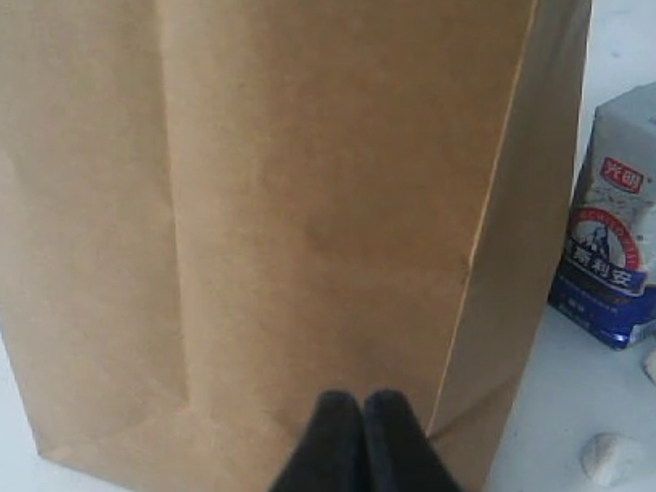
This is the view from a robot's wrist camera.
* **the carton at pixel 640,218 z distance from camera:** 30.1 centimeters
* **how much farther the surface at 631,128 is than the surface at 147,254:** 9.7 centimeters
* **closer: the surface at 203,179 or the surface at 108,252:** the surface at 203,179
